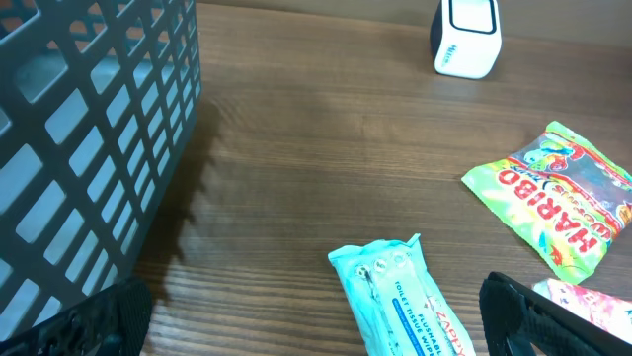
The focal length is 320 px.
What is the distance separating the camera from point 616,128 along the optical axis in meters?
0.464

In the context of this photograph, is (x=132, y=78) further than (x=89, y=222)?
Yes

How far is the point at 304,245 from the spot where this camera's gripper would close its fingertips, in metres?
0.203

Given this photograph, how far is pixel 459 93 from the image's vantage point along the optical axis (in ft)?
1.565

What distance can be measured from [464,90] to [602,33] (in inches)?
15.53

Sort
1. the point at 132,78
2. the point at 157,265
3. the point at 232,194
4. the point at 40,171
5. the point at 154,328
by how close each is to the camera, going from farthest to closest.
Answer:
the point at 232,194 → the point at 157,265 → the point at 154,328 → the point at 132,78 → the point at 40,171

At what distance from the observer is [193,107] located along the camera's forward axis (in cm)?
33.5

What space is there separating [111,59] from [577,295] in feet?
1.226

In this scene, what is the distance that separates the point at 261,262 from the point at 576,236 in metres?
0.305

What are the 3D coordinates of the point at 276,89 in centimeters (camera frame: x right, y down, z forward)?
(-5.7, -12.1, 43.8)

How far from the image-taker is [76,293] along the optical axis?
0.169 meters

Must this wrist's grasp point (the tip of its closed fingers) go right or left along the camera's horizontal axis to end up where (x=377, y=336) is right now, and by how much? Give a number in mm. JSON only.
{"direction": "right", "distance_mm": 44}

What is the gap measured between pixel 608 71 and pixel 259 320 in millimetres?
720

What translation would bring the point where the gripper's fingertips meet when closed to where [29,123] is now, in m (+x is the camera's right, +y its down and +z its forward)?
(-0.109, -0.055, 0.026)

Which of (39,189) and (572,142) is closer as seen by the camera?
(39,189)

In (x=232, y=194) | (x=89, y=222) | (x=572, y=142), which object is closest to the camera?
(x=89, y=222)

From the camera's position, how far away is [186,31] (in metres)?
0.274

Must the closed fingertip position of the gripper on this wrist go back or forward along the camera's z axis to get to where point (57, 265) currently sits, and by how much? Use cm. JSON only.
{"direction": "forward", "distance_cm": 5.3}

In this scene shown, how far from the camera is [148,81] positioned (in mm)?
213

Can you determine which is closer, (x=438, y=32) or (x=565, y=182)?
(x=565, y=182)

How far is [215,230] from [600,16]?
78.1 cm

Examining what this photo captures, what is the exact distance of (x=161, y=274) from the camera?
26.6cm

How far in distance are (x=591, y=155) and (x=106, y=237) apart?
0.480m

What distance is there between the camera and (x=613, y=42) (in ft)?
2.084

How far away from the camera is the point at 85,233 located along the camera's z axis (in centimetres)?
16.8

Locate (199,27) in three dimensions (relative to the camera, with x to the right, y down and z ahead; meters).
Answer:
(-0.193, -0.247, 0.520)

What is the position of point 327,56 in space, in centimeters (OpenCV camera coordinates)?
(1.5, -19.1, 50.3)
